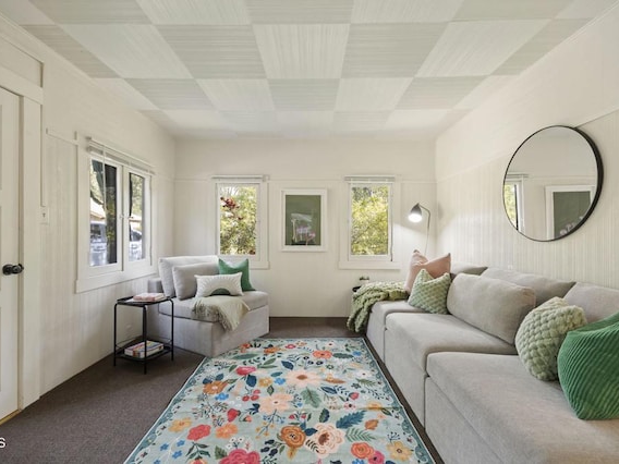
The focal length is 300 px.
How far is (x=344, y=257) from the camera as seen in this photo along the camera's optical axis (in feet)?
13.8

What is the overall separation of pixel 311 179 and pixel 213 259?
1745 millimetres

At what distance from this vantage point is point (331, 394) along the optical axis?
2200mm

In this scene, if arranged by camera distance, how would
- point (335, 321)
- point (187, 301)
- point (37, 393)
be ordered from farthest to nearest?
1. point (335, 321)
2. point (187, 301)
3. point (37, 393)

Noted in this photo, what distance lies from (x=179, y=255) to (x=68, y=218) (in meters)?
1.85

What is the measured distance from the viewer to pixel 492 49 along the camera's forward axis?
2.17m

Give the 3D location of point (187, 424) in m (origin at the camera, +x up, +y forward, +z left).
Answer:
(-1.22, 1.87, 0.77)

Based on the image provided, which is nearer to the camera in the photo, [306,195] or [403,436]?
[403,436]

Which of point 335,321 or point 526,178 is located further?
point 335,321

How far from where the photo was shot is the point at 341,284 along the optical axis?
420 cm

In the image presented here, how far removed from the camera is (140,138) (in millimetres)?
3378

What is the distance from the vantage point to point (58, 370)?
7.57ft

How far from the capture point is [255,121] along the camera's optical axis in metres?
3.55

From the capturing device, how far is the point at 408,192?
4226 millimetres

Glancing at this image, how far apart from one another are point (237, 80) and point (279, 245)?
2.23 meters

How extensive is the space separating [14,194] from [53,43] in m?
1.12

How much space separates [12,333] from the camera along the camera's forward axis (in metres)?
1.95

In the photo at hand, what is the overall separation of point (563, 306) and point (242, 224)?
3549 millimetres

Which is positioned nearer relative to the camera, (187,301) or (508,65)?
(508,65)

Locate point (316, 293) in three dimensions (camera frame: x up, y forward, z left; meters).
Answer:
(-0.88, 4.20, -0.10)

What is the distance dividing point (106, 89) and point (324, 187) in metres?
2.66

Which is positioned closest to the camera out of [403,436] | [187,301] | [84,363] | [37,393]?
[403,436]

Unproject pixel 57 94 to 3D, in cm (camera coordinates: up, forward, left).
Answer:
(108, 230, 197)
